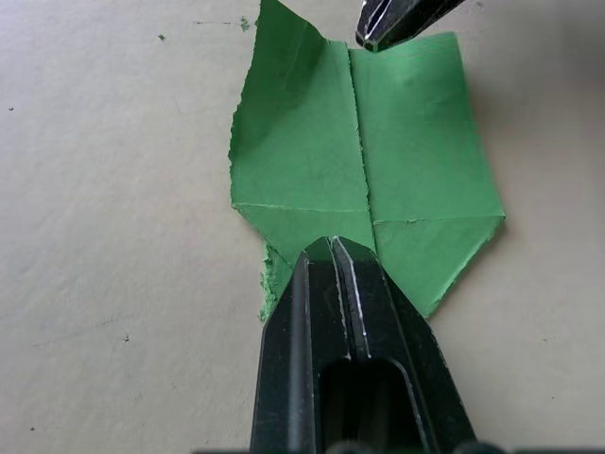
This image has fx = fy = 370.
**Depth to point 330,122, please. I need it in centimetres.**
12.2

**How much distance separates the camera from point 412,290 (centimetres)?**
10.2

**Taking 16 cm as the threshold, is point 596,275 beyond it from the camera? Return a boolean.**
false

**Where along the depth axis is point 270,111, counting from the camera (centimetres)?**
12.1

**Of point 473,207 and point 72,337, which one is farther from the camera?**
point 473,207

